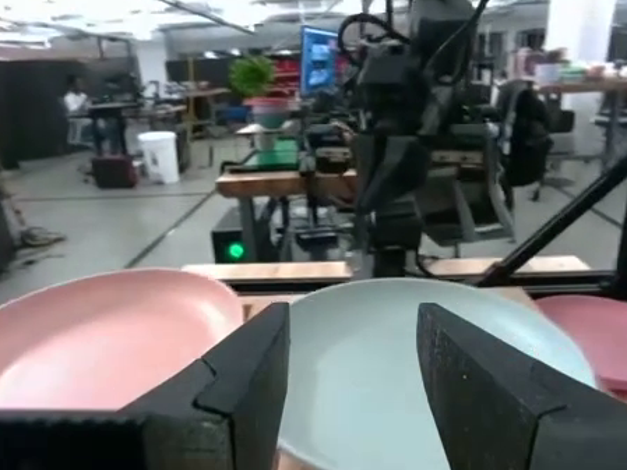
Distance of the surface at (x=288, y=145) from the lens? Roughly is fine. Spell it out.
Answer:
two hundred two centimetres
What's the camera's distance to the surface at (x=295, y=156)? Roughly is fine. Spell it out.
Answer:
one hundred ninety-three centimetres
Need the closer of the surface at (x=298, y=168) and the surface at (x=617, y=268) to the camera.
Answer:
the surface at (x=617, y=268)
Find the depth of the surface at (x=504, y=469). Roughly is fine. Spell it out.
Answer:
seven centimetres
